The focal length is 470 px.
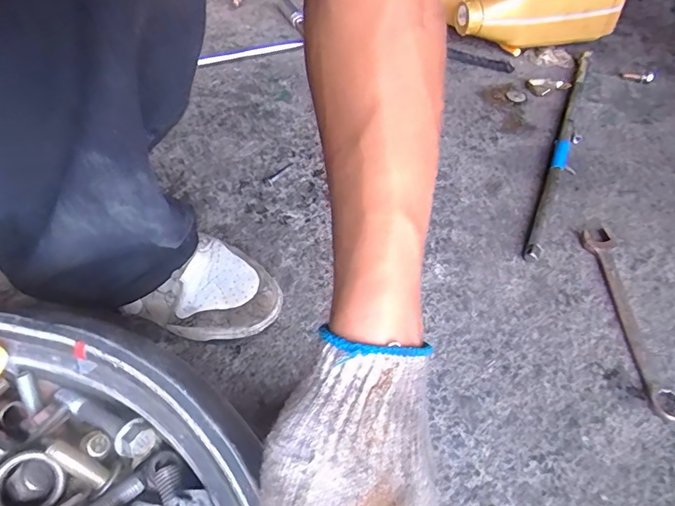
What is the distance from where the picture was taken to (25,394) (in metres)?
0.244

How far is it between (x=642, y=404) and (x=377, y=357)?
35.0 centimetres

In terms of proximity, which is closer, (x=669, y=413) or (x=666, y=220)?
(x=669, y=413)

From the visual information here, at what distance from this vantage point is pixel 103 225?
285mm

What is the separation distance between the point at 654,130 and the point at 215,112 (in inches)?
24.55

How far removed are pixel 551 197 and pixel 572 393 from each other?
0.248 metres

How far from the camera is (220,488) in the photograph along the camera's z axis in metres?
0.213

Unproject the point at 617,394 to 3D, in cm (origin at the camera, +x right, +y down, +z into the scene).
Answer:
(25.1, 12.7, 42.2)

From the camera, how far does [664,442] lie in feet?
1.302

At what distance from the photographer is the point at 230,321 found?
1.366 feet

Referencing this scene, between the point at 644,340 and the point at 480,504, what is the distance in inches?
9.27

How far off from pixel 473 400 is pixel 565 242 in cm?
23.0

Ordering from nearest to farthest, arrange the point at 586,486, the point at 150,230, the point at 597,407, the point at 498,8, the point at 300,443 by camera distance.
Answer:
the point at 300,443, the point at 150,230, the point at 586,486, the point at 597,407, the point at 498,8

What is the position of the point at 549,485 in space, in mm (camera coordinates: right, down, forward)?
(169, 185, 376)

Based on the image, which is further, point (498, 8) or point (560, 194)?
point (498, 8)

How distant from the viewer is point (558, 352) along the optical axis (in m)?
0.450

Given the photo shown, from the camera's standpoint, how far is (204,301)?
0.414m

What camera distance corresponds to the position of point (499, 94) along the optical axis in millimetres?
739

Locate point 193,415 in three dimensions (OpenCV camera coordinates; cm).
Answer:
(-6.7, 7.6, 22.0)

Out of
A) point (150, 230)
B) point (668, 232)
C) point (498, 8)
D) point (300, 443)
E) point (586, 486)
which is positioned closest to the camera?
point (300, 443)

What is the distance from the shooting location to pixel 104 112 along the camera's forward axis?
0.211 meters

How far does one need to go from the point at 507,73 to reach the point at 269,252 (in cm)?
53.2
